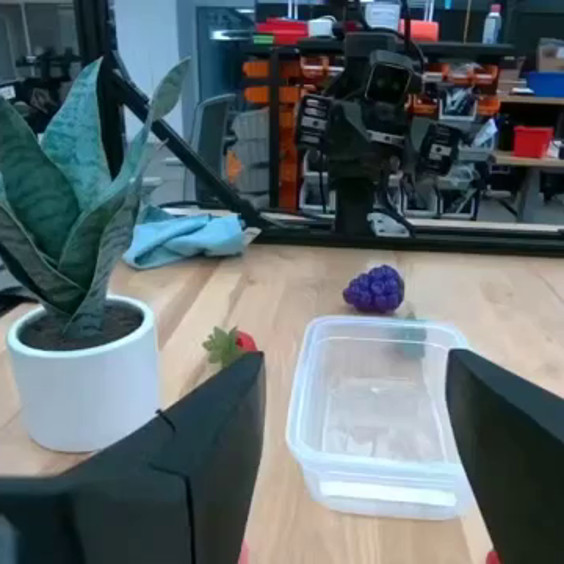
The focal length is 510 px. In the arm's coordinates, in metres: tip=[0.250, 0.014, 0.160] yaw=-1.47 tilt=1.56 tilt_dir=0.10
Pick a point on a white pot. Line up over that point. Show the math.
White pot: at (90, 400)
Where the gripper would land: below the picture
Error right in the picture ≈ -0.147 m
Error up in the picture ≈ 0.185 m
Picture right, in the arm's axes = (cos(yaw), sin(yaw)) = (cos(-1.47), sin(-1.47)) = (0.101, -0.995)
Picture up, in the arm's axes = (-sin(yaw), cos(yaw)) = (0.995, 0.101)
Move = error right × picture right + error up × picture up = -0.147 × (0.101, -0.995) + 0.185 × (0.995, 0.101) = (0.169, 0.165) m
Target = tip + move = (0.250, 0.014) + (0.169, 0.165) = (0.419, 0.179) m
Distance to move = √(0.169² + 0.165²) = 0.236 m
Lined up to begin with (within 0.02 m)? 0.236 ≥ 0.02, so no
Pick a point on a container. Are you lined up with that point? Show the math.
Container: at (368, 423)
Where the gripper would land: below the picture
Error right in the picture ≈ 0.040 m
Error up in the picture ≈ 0.216 m
Picture right, in the arm's axes = (cos(yaw), sin(yaw)) = (cos(-1.47), sin(-1.47)) = (0.101, -0.995)
Picture up, in the arm's axes = (-sin(yaw), cos(yaw)) = (0.995, 0.101)
Move = error right × picture right + error up × picture up = 0.040 × (0.101, -0.995) + 0.216 × (0.995, 0.101) = (0.219, -0.018) m
Target = tip + move = (0.250, 0.014) + (0.219, -0.018) = (0.469, -0.004) m
Distance to move = √(0.219² + (-0.018)²) = 0.220 m
Lined up (within 0.02 m)? 0.220 ≥ 0.02, so no
